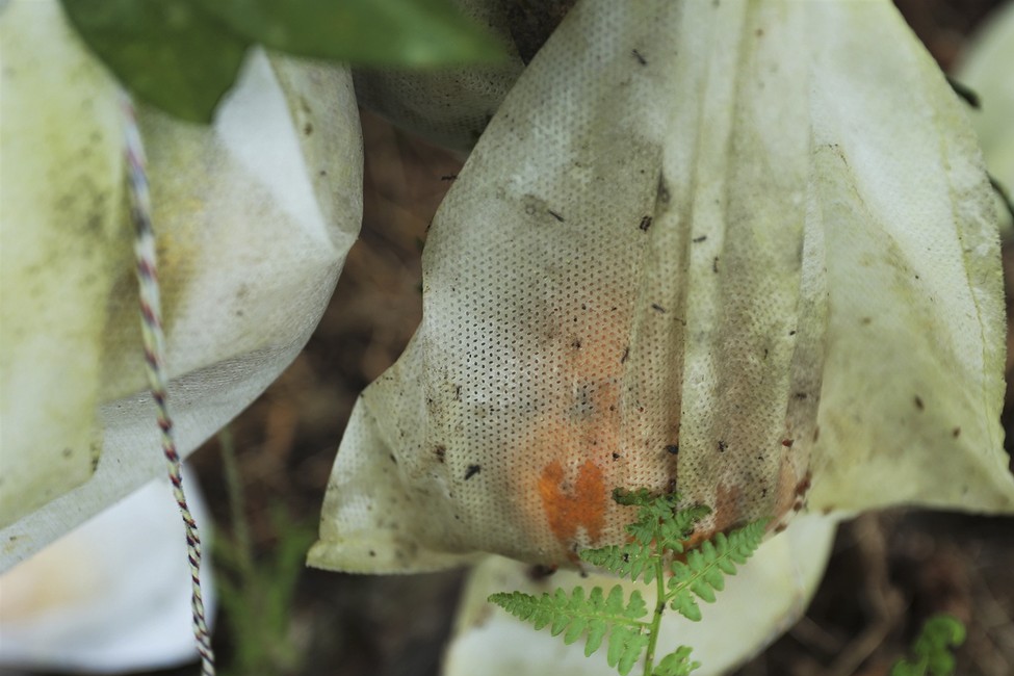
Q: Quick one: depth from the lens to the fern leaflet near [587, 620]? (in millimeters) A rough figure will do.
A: 433
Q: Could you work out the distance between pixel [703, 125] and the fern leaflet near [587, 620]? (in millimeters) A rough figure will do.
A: 145
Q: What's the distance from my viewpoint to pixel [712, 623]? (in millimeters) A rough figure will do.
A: 522
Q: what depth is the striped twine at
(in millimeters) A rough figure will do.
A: 401
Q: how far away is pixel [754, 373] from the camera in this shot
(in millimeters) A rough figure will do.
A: 431
